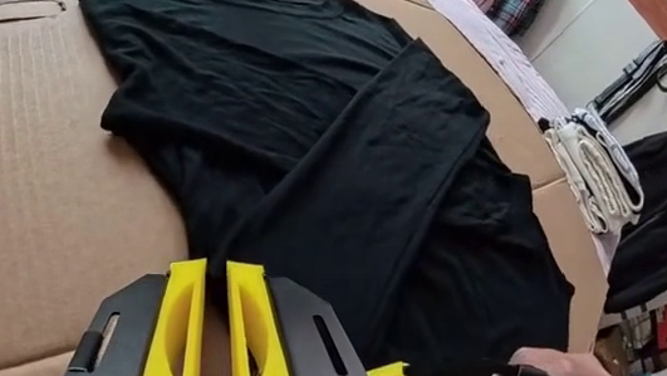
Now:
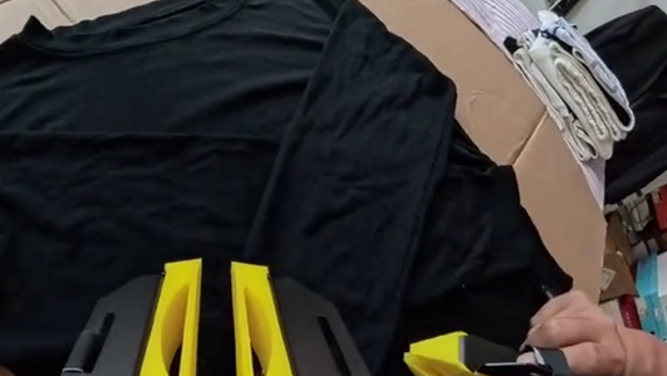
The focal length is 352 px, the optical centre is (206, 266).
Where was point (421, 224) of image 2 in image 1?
[453, 174]
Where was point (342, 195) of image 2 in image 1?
[397, 134]
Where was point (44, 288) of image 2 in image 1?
[175, 99]
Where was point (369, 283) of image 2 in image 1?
[413, 190]
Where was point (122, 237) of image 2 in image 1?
[240, 95]
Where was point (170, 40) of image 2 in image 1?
[286, 15]
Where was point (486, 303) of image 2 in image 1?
[501, 261]
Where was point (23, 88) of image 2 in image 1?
[178, 2]
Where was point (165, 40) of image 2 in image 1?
[283, 14]
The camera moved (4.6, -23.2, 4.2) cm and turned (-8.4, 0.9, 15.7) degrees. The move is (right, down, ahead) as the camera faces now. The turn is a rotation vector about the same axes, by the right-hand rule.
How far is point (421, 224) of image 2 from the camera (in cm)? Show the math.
Same point in image 1: (453, 174)
Lens distortion: too large to triangulate
Depth by eye ≈ 35.4 cm
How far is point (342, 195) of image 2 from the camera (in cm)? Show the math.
Same point in image 1: (397, 134)
Lens distortion: too large to triangulate
Depth by eye ≈ 35.7 cm
